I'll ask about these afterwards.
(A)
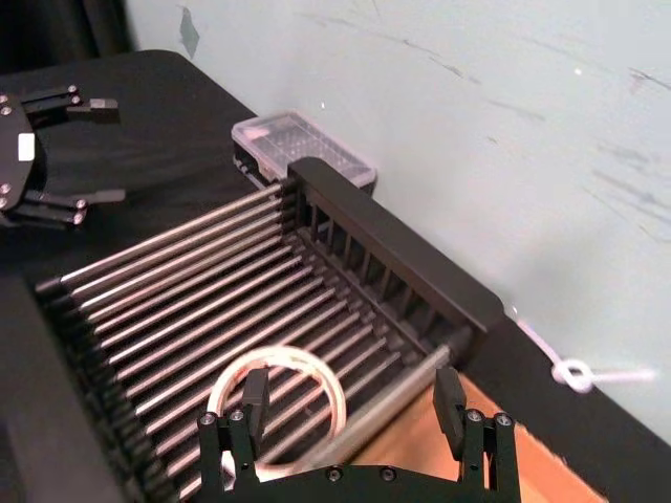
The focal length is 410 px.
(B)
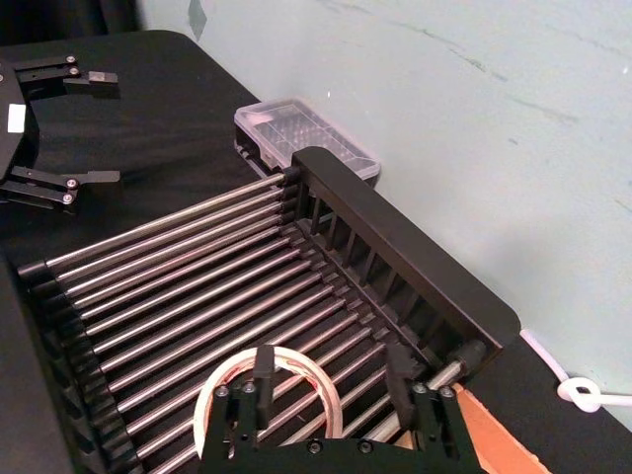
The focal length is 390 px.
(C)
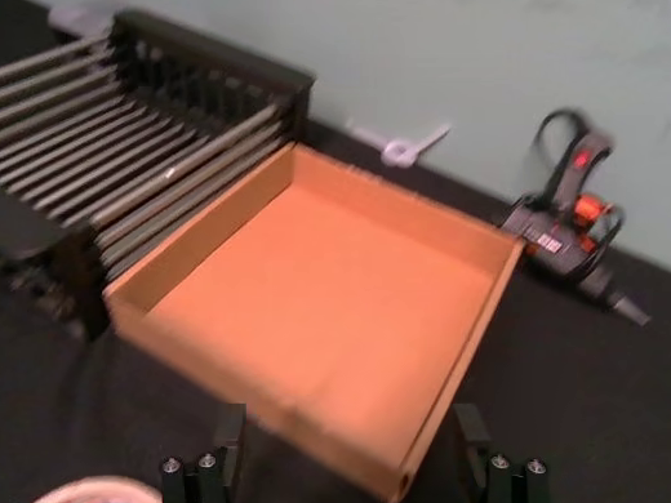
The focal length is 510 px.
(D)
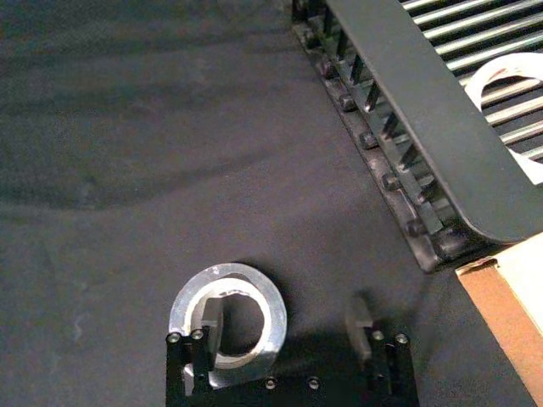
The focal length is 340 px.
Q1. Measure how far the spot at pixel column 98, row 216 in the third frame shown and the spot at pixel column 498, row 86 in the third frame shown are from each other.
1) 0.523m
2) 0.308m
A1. 2) 0.308m

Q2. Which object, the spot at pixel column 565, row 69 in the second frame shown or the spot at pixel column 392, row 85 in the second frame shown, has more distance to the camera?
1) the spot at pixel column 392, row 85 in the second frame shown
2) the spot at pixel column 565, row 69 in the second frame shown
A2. 1) the spot at pixel column 392, row 85 in the second frame shown

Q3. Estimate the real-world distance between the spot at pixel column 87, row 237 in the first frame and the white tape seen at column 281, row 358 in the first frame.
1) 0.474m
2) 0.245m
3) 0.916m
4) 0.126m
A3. 2) 0.245m

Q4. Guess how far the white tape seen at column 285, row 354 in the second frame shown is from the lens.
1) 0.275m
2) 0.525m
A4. 1) 0.275m

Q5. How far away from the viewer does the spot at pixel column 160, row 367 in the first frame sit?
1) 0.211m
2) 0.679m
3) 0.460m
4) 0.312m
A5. 4) 0.312m

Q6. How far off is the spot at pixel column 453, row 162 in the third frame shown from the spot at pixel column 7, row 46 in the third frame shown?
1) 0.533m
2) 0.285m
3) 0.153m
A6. 1) 0.533m

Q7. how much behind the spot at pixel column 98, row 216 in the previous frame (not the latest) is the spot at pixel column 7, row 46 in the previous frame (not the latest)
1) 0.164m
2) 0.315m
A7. 2) 0.315m

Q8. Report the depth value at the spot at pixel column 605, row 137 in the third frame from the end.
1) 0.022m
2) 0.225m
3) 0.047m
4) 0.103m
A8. 2) 0.225m

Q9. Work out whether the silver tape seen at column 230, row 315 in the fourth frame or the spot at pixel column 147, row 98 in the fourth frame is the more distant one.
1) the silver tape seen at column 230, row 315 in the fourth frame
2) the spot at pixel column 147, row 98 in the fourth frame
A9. 2) the spot at pixel column 147, row 98 in the fourth frame

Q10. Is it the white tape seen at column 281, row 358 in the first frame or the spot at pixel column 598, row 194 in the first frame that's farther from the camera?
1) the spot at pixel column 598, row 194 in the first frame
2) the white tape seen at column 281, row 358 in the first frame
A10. 2) the white tape seen at column 281, row 358 in the first frame

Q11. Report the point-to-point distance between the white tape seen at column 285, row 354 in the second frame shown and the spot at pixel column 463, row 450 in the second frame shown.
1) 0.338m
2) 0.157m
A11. 2) 0.157m

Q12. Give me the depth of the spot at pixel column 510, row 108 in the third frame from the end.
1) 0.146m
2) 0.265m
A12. 2) 0.265m

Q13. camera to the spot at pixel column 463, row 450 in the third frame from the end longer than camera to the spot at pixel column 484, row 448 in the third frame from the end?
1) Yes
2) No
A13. 2) No

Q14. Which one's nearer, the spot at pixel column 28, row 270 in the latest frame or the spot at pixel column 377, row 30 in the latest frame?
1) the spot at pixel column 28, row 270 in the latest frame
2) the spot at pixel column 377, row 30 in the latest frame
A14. 2) the spot at pixel column 377, row 30 in the latest frame

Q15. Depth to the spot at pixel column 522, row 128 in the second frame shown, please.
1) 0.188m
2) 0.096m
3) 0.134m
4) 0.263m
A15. 4) 0.263m

